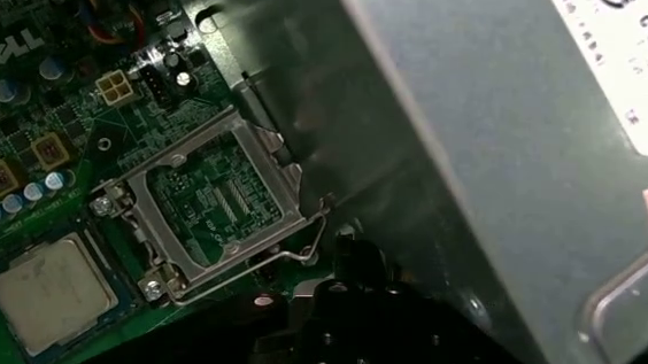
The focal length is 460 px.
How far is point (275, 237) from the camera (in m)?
0.163
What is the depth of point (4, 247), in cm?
15.8
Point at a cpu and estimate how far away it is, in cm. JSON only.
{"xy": [46, 285], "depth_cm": 15.5}
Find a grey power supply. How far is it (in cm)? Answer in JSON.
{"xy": [488, 61], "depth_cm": 4.3}
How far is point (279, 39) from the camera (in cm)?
7.9
